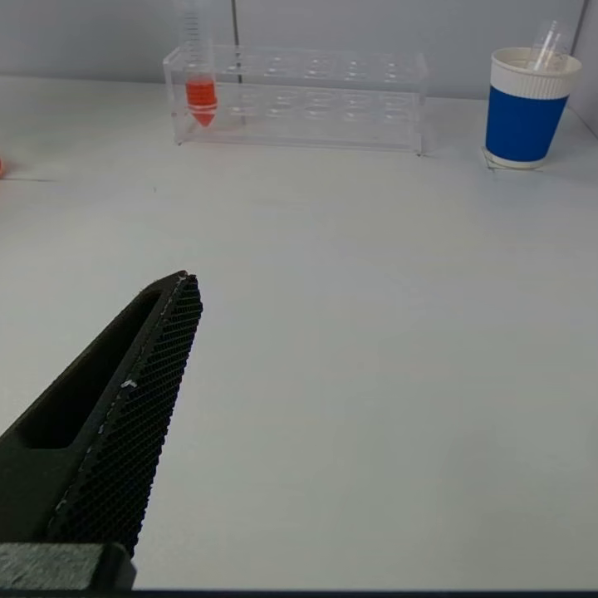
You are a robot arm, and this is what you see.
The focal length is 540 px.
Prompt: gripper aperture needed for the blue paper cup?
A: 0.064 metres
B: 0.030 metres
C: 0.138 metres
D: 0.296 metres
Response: A

